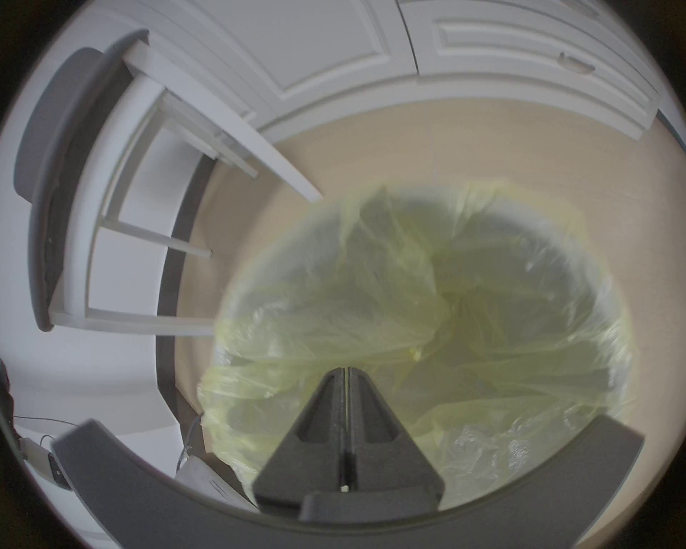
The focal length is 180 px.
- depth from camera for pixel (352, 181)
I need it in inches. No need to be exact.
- 15 inches
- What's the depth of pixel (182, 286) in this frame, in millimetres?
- 695 millimetres
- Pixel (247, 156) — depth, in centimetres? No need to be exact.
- 63 centimetres
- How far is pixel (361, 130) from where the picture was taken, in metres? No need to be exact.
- 0.40 metres
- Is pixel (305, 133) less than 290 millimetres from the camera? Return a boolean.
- False
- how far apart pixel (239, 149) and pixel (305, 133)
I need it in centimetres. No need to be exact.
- 31 centimetres
